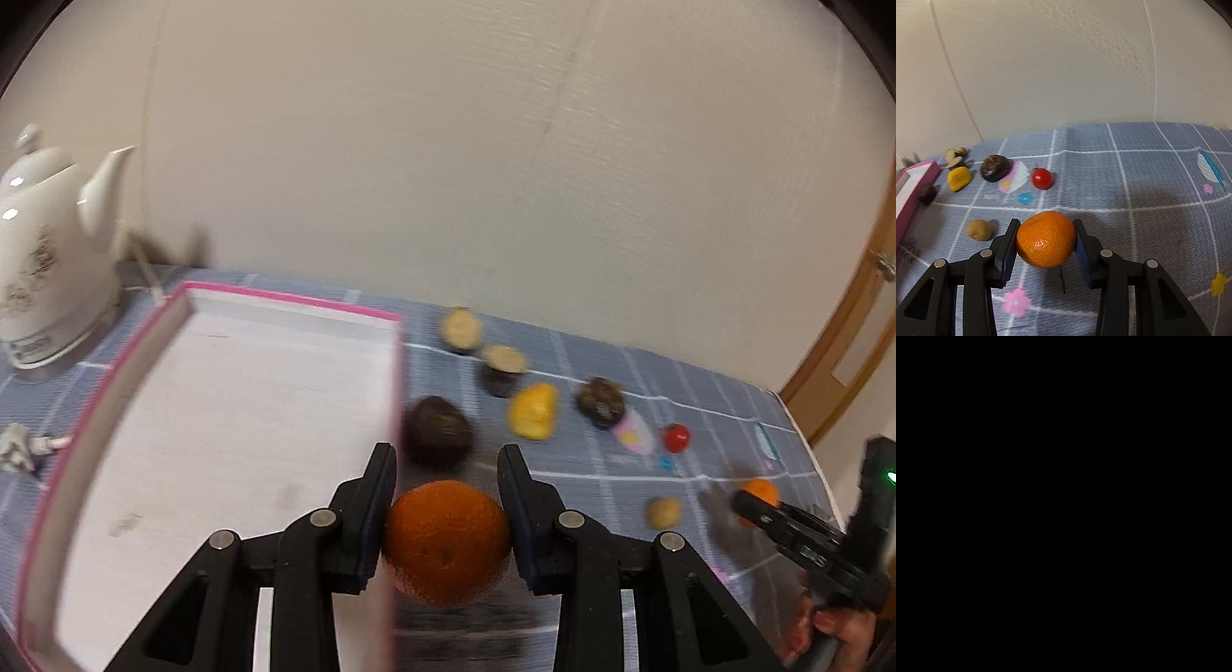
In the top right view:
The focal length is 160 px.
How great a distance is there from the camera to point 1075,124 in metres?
0.318

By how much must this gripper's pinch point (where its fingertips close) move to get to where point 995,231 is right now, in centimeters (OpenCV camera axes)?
(-6.4, 2.7, 3.6)

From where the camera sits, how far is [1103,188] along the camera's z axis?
0.189 m

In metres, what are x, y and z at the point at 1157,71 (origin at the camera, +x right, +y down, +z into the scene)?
(0.187, -0.188, 0.228)

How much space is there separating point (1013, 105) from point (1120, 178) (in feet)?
0.798

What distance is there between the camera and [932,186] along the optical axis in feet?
0.729

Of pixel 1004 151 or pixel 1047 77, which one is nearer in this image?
pixel 1047 77

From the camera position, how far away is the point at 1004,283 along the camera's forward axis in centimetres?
5.9

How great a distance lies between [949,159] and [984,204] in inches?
6.58

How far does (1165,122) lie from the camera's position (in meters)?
0.293

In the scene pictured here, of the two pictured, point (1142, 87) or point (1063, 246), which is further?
point (1142, 87)

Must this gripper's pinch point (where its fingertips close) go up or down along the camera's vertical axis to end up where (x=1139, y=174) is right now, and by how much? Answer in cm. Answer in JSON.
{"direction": "up", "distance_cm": 3.8}

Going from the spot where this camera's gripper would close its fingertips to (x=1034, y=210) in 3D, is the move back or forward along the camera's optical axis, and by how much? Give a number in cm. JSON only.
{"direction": "forward", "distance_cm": 5.3}

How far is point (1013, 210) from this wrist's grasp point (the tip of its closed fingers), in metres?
0.073

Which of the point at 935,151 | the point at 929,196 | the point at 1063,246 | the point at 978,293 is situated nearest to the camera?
the point at 978,293

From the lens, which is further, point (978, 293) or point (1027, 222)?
point (1027, 222)

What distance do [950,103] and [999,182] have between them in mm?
244

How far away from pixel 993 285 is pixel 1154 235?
14.7 cm

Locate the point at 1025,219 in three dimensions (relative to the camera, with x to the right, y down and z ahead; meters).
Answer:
(-0.043, 0.058, 0.170)

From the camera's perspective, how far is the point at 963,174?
23.0 cm

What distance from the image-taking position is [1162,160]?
0.684 ft

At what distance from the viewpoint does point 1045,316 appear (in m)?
0.089

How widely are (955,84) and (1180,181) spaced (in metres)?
0.441

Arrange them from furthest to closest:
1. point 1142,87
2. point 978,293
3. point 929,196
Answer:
point 1142,87, point 929,196, point 978,293

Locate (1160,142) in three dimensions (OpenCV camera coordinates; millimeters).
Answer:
(173, -47, 242)

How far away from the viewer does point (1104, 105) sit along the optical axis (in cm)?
28.9

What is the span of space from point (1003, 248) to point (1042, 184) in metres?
0.119
